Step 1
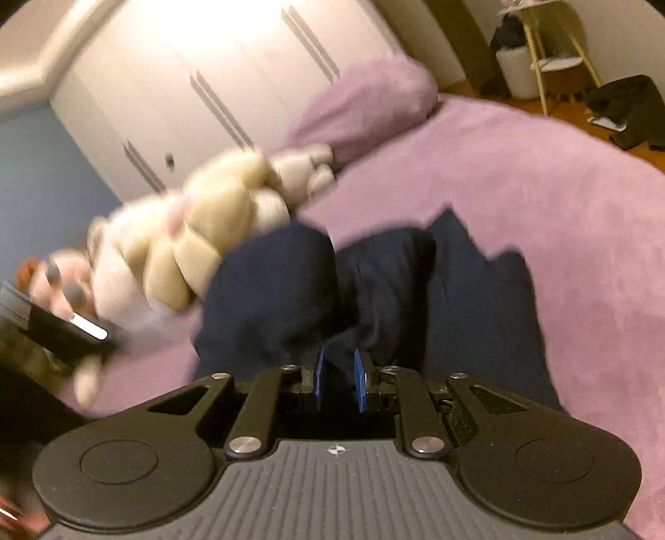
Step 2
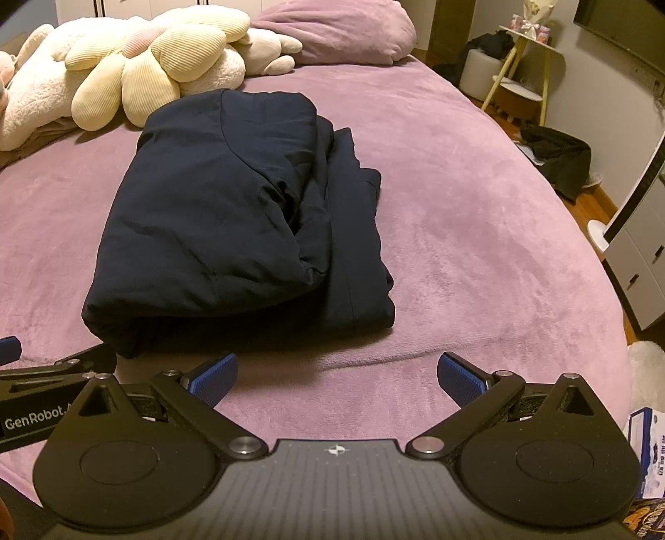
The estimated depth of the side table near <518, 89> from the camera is 60 inches.
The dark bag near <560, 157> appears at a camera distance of 53 inches.
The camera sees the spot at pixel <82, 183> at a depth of 17 inches.
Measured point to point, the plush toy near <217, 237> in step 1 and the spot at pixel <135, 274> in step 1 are 16 inches apart.
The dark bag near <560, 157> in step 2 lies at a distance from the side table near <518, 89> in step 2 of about 25 inches.
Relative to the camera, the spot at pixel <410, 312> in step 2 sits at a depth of 11 inches.
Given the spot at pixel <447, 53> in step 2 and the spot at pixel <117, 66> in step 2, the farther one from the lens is the spot at pixel <447, 53> in step 2.
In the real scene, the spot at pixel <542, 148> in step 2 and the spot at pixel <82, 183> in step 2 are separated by 81 inches, point to point.
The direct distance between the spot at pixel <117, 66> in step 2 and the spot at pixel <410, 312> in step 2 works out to 33 inches.
